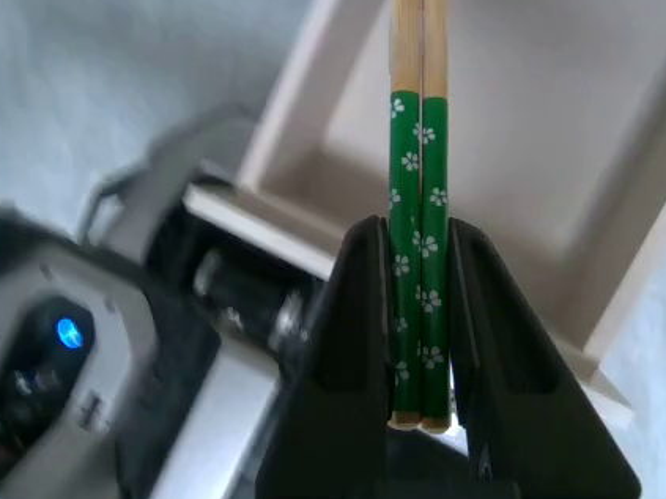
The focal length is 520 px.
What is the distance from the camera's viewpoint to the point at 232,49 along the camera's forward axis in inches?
37.84

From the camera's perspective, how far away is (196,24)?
973 mm

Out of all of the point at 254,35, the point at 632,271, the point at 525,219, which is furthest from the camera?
the point at 254,35

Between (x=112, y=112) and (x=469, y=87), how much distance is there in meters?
0.800

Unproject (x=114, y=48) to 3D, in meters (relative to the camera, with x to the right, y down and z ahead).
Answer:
(-0.424, -0.395, 1.039)

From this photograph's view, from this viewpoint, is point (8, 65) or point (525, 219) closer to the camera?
point (525, 219)

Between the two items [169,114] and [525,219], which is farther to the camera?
[169,114]

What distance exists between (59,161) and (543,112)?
3.251 ft

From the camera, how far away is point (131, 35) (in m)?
1.023

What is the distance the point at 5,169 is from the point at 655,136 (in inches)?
47.90

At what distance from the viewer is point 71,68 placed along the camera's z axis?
3.513 ft

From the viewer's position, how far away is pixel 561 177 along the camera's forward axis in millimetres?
506

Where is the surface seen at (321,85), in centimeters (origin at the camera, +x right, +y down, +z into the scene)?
(-0.9, -14.9, 46.9)

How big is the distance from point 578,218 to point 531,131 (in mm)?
101

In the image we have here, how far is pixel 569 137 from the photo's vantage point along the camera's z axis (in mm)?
501

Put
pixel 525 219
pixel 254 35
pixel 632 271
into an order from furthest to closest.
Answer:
pixel 254 35
pixel 525 219
pixel 632 271

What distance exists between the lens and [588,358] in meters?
0.392

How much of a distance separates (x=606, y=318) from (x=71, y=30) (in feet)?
3.627

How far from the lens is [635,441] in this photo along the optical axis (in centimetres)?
87.4

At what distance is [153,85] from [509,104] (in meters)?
0.757

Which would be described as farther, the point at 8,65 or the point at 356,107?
the point at 8,65

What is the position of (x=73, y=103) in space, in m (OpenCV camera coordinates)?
(-0.522, -0.297, 1.083)

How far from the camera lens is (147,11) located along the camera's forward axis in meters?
1.002
